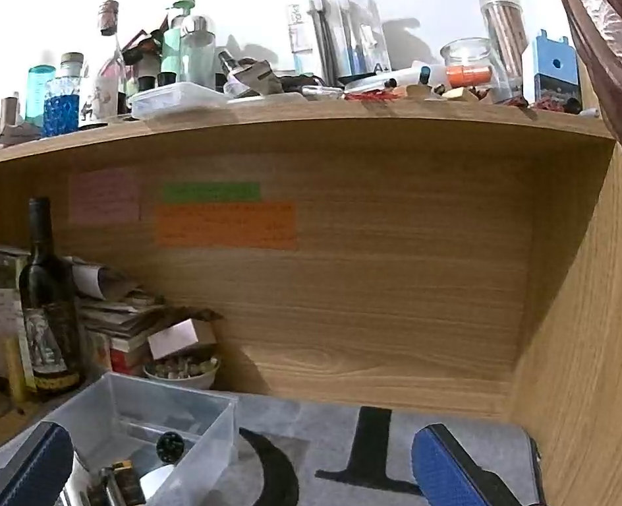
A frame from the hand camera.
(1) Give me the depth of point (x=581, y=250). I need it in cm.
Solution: Looks like 33.2 cm.
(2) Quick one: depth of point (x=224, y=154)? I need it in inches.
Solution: It's 21.1 in away.
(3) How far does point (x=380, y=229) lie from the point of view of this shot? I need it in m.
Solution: 0.519 m.
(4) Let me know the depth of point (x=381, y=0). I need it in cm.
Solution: Its depth is about 49.0 cm.
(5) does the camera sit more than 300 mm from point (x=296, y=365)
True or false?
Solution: True.
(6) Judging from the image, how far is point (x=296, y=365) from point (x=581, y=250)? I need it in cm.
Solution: Around 40.2 cm, point to point.
